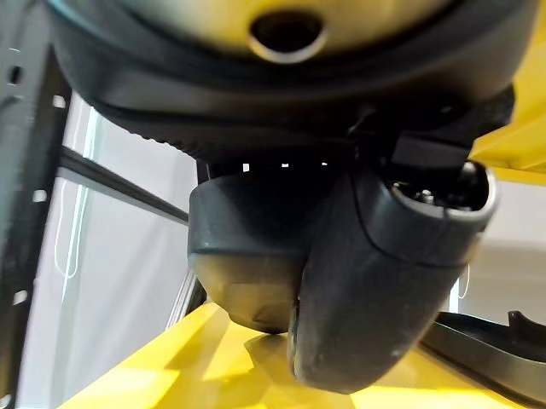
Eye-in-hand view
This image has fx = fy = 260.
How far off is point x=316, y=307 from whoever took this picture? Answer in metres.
0.076 m.

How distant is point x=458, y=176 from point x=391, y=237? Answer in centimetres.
2.2 cm.

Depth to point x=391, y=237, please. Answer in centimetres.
5.8 cm.

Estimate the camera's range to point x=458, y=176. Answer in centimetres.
6.0 cm.

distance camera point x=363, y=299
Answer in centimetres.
6.7 cm.

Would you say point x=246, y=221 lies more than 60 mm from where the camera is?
Yes.

